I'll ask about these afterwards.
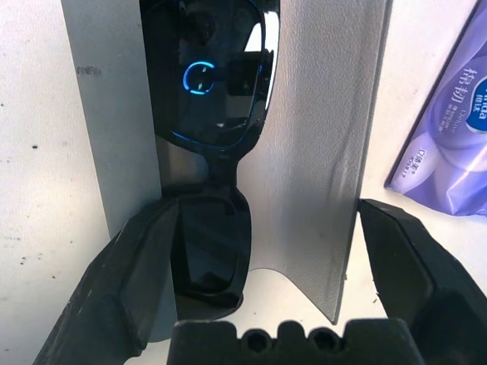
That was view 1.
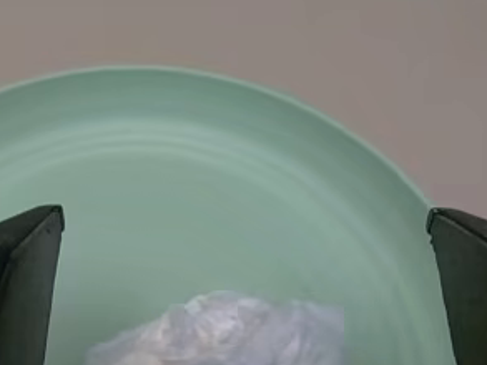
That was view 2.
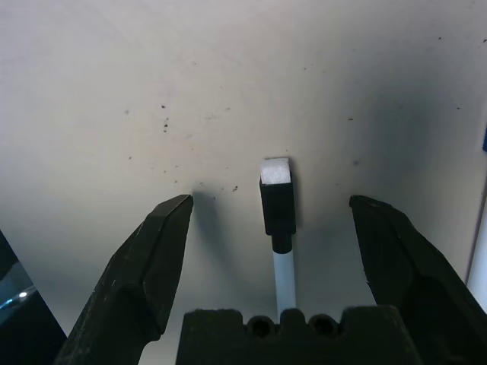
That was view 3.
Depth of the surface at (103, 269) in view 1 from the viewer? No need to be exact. ~8cm.
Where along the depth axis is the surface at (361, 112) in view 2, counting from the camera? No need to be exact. ~27cm.
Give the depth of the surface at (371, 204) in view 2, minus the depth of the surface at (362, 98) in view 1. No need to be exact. 10cm.
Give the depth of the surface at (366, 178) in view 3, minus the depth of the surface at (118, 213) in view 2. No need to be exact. -10cm.
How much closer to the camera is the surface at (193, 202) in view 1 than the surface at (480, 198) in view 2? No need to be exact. 12cm.
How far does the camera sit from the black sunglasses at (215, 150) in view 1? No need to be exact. ~12cm.
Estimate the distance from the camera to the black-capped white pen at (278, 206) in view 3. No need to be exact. ~12cm.
